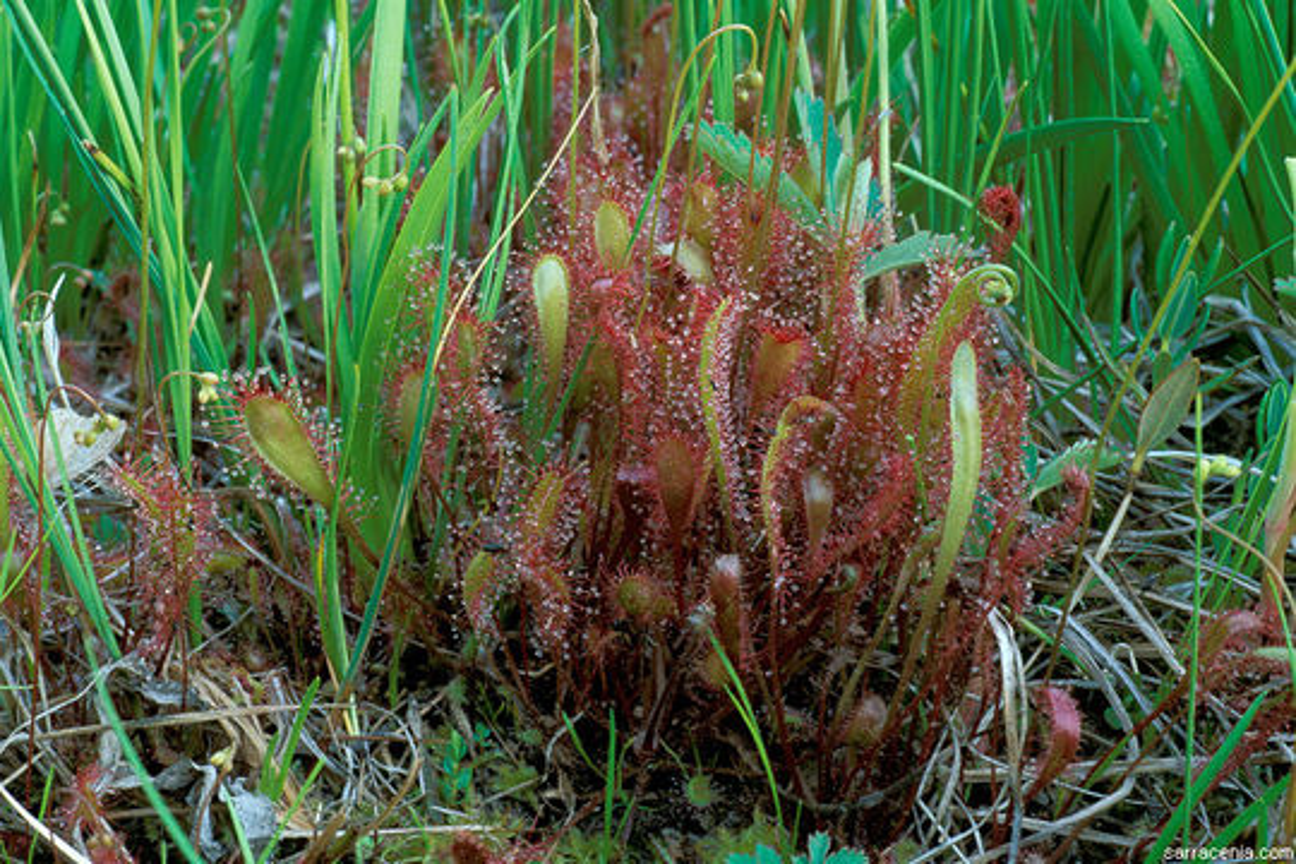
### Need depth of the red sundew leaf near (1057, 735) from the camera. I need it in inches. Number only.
10.5

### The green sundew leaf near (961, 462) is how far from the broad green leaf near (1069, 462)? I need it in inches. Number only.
1.3

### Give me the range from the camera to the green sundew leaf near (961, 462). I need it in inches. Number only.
10.3

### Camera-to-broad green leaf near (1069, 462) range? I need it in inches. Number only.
11.3

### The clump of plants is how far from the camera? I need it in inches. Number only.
11.1

